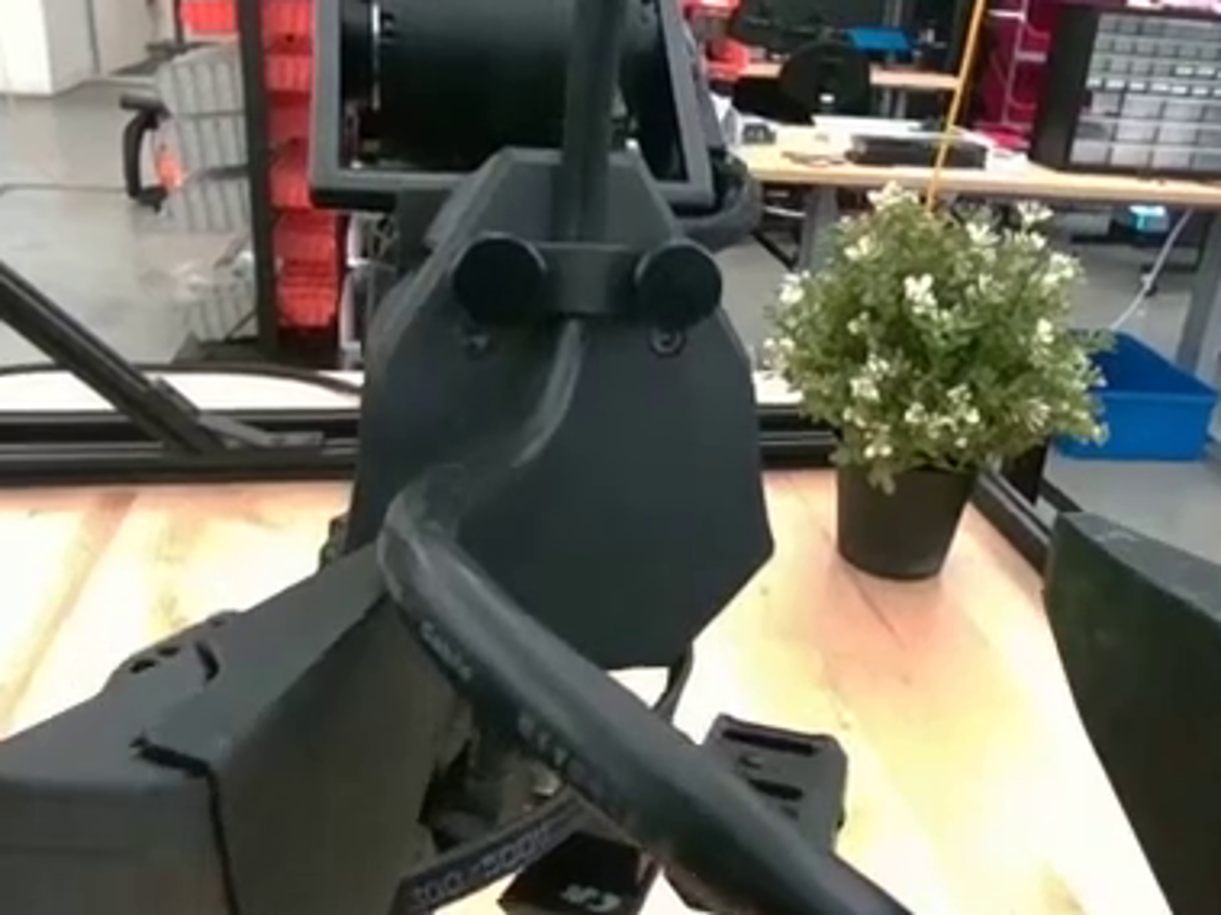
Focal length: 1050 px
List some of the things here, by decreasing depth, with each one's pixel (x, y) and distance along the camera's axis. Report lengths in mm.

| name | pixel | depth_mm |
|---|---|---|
| blue plastic bin | [1151, 410] | 2689 |
| potted plant | [939, 349] | 508 |

